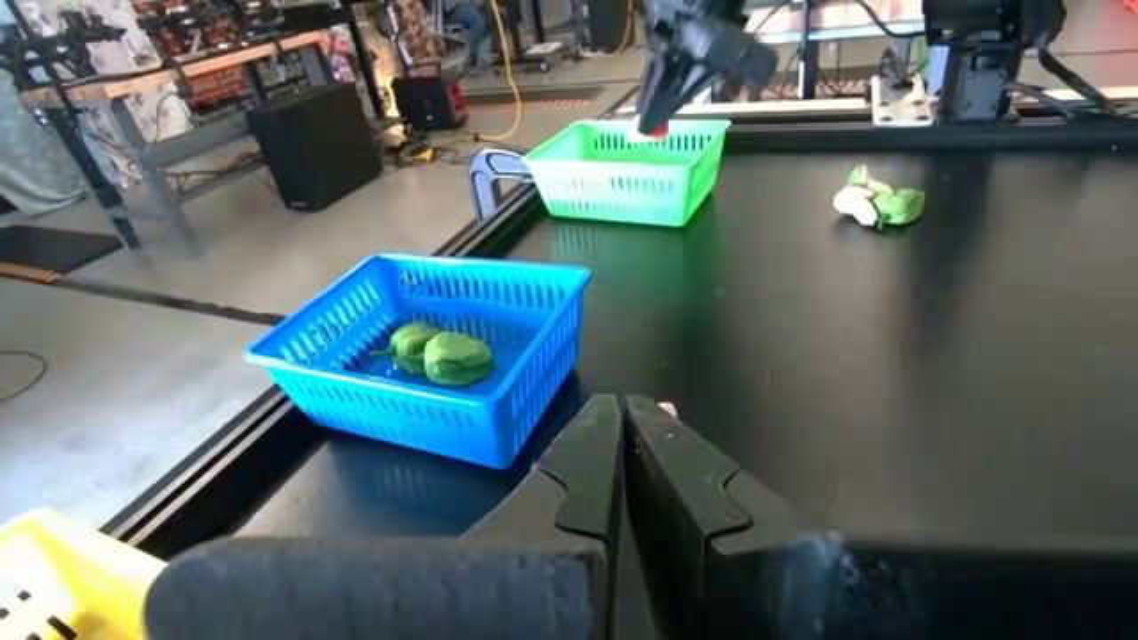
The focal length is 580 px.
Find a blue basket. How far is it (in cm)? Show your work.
Pixel: (511, 303)
Endpoints: (278, 326), (568, 372)
Apparent span = sqrt((568 - 278)^2 + (372 - 326)^2) = 294 px
Actual span ≈ 15.7 cm
Distance = focal length * actual span / apparent span = 580 * 15.7 / 294 = 31.0 cm
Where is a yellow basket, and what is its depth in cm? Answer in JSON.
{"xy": [77, 576], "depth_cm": 22.1}
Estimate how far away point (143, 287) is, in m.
2.758
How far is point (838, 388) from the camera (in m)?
0.291
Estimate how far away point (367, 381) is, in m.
0.258
